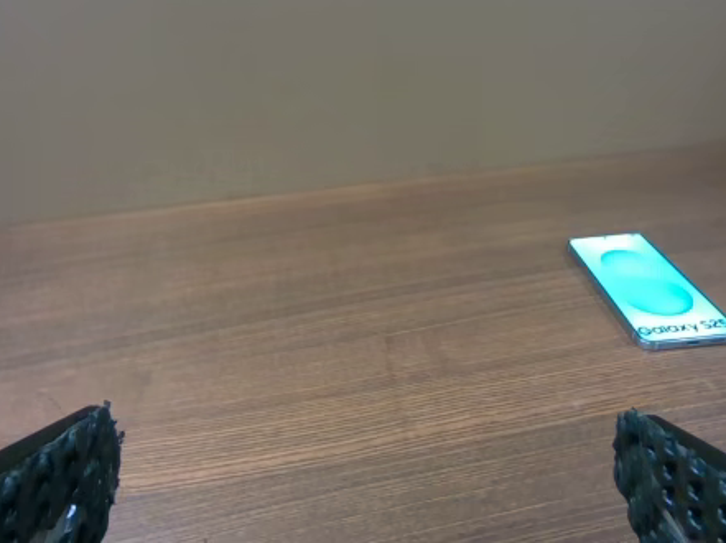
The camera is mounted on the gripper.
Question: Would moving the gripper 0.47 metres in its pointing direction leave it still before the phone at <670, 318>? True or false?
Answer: false

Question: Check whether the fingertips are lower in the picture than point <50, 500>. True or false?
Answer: False.

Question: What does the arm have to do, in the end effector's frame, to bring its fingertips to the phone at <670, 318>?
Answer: Go 0.208 metres to the right, 0.138 metres down and 0.247 metres forward.

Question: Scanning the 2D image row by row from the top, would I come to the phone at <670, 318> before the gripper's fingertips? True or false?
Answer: True.

